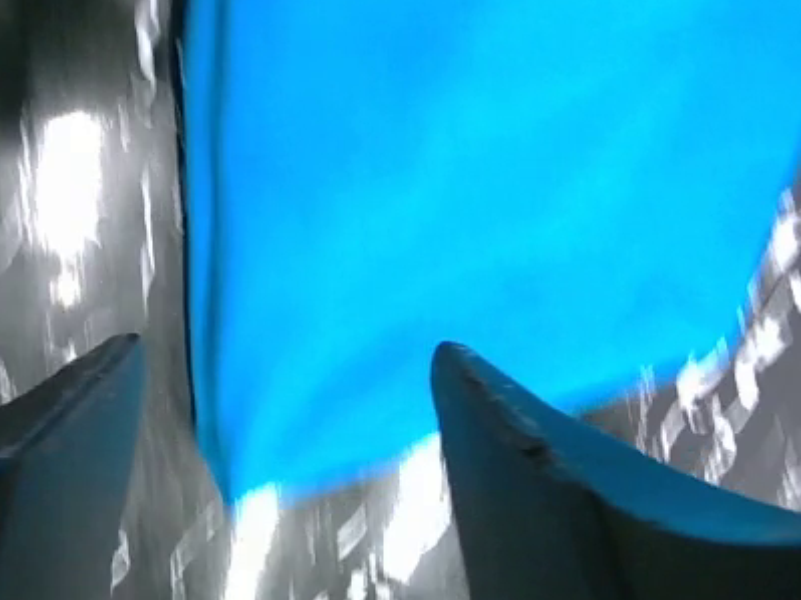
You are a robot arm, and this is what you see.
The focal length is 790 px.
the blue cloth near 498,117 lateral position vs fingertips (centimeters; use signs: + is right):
6
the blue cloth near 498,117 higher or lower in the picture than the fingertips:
higher
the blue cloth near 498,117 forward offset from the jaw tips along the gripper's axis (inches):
4
